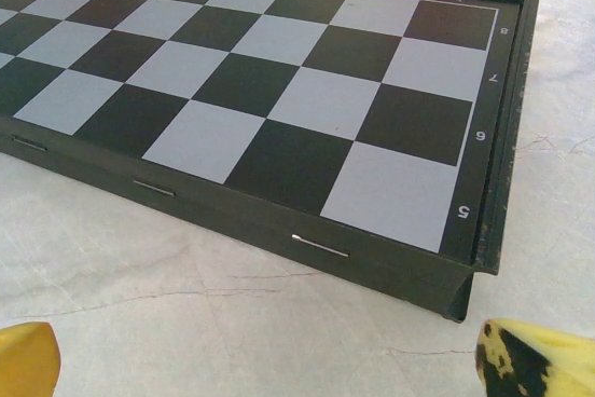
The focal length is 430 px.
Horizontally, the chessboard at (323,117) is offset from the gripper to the right.
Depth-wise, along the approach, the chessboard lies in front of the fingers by 110 mm.
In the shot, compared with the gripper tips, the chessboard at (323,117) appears higher.
